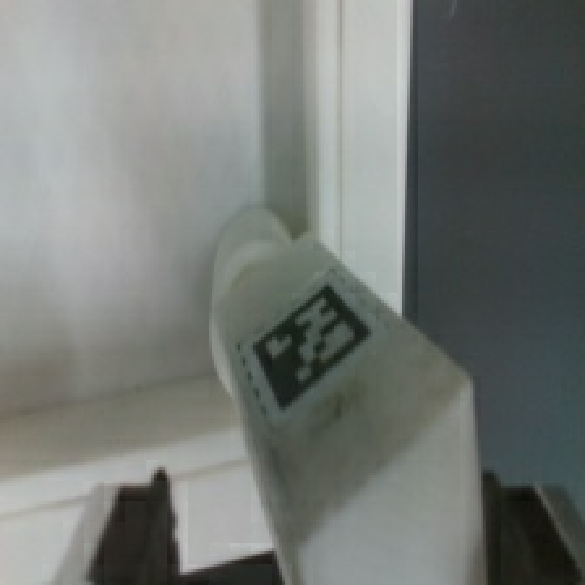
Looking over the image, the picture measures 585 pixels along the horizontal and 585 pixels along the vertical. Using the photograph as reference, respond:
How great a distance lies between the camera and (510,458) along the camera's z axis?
19.0 centimetres

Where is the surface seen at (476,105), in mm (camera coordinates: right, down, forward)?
(68, -39, 157)

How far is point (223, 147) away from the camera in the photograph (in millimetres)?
144

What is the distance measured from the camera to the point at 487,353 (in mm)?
178

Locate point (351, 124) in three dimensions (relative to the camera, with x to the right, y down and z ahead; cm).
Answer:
(1.6, -2.8, 12.4)

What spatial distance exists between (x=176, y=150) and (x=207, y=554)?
3.10 inches

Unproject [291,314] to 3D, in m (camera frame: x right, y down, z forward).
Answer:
(-0.001, 0.003, 0.089)

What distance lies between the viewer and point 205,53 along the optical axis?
137 mm

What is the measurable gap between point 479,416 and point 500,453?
0.016 m

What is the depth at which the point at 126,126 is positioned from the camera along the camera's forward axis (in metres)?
0.138

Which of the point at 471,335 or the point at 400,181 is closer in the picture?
the point at 400,181

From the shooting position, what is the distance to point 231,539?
5.62 inches

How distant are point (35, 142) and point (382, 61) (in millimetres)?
111

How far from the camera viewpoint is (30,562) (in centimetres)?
13.3

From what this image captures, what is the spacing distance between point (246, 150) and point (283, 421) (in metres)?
0.077

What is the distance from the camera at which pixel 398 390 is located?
8.0cm

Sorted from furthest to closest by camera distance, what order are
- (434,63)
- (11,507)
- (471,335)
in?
1. (471,335)
2. (434,63)
3. (11,507)

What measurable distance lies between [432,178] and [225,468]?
0.098 meters

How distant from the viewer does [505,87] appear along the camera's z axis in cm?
15.8

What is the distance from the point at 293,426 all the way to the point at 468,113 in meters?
0.114

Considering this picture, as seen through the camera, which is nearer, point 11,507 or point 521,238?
point 11,507

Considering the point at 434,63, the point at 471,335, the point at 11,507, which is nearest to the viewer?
the point at 11,507

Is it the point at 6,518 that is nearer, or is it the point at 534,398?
the point at 6,518
